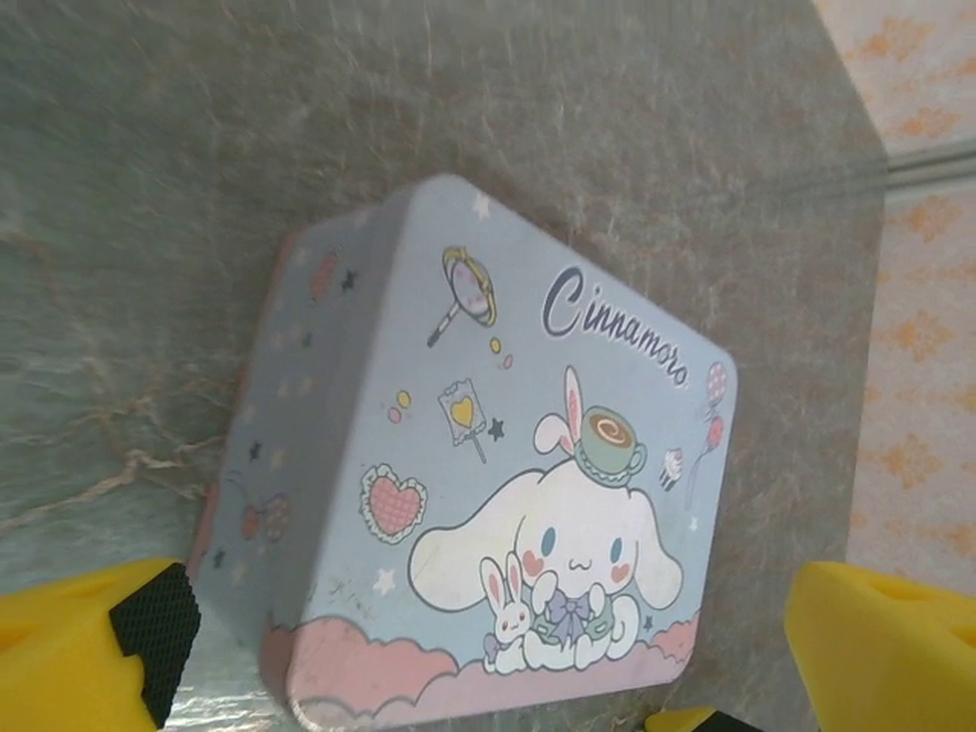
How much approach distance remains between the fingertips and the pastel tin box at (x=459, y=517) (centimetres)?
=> 4.8
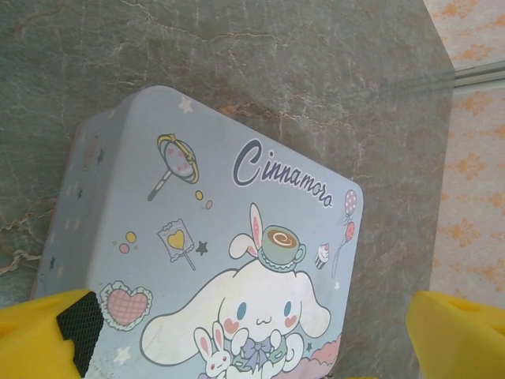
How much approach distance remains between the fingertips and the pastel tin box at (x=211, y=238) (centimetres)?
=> 3.8
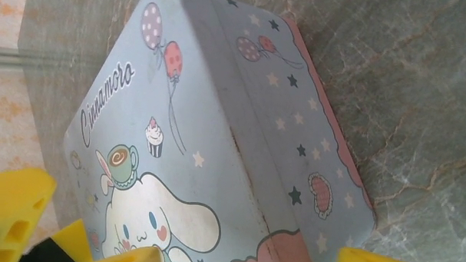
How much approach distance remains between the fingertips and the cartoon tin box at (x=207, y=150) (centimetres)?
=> 2.2
